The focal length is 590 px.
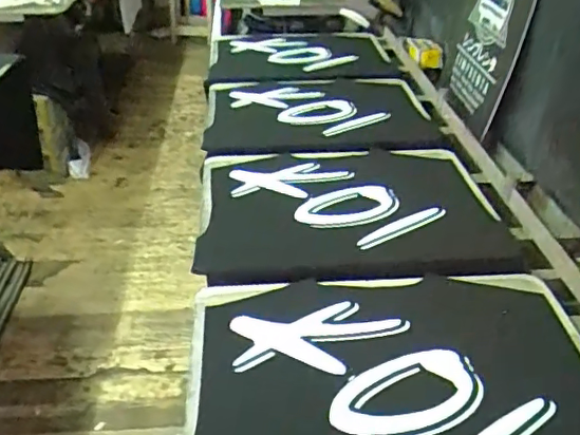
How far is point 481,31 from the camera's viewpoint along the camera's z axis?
1.441 meters

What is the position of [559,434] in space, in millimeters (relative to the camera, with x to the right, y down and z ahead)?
(322, 259, 707)

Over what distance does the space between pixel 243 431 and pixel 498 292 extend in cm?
46.5

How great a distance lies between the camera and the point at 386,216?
43.00 inches

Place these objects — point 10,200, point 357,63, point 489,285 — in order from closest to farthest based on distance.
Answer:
1. point 489,285
2. point 357,63
3. point 10,200

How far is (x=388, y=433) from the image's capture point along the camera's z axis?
2.352 feet

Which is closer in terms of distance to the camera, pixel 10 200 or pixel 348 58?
pixel 348 58

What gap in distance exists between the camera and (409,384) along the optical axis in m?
0.773

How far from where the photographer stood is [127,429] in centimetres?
163.3

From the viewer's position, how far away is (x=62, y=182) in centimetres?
275.1

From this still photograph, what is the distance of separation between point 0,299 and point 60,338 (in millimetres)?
340

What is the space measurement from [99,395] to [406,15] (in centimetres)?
166.2

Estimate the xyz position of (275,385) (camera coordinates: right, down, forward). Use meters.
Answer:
(-0.019, 0.219, 0.769)

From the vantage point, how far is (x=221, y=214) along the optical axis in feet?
3.437

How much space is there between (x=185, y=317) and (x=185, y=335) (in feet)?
0.260

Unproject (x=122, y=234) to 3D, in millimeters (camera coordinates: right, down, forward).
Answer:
(-669, 69, 2351)

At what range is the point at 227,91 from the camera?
5.363 ft

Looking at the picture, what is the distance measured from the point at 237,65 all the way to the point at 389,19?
0.662 metres

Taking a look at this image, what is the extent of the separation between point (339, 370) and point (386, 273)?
214 millimetres

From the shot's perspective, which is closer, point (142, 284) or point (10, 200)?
point (142, 284)

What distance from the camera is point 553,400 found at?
0.739 m

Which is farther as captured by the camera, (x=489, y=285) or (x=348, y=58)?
(x=348, y=58)

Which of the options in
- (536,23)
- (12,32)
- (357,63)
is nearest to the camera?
(536,23)
